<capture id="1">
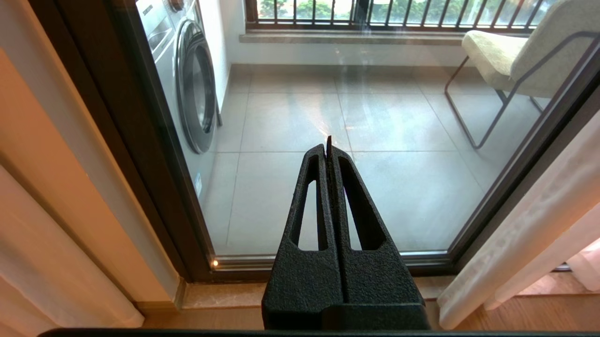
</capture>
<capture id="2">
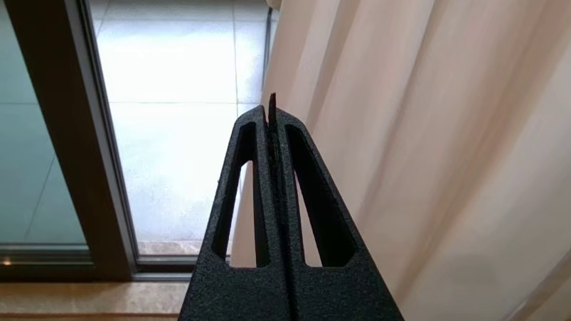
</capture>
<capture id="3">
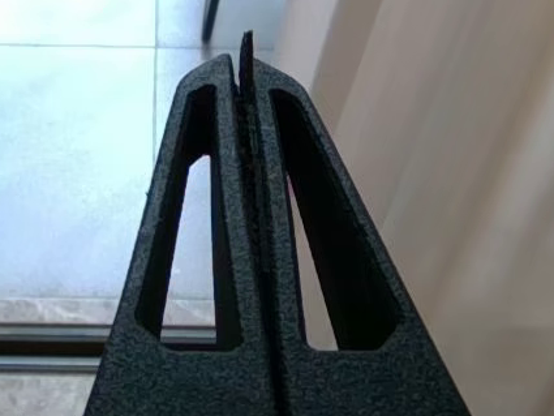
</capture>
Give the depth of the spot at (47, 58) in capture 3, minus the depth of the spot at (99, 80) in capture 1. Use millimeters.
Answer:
1140 mm
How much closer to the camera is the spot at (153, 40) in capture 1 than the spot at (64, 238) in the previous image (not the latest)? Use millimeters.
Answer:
486 mm
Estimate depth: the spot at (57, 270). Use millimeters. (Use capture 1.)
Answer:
711 mm
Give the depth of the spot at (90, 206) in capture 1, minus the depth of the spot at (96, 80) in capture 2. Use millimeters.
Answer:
-105 mm
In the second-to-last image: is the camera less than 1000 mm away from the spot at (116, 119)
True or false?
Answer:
false
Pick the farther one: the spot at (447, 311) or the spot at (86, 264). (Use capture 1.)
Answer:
the spot at (447, 311)
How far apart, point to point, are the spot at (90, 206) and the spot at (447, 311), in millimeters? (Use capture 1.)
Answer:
1036 mm
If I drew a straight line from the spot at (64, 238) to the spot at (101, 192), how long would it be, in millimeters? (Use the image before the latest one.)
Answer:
233 mm
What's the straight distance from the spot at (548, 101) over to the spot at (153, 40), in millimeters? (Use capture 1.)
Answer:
768 mm
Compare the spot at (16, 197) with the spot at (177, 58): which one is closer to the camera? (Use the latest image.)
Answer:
the spot at (16, 197)
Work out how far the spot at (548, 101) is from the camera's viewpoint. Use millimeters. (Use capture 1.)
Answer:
614 mm
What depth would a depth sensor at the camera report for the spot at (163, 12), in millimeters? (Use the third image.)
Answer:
1797 mm
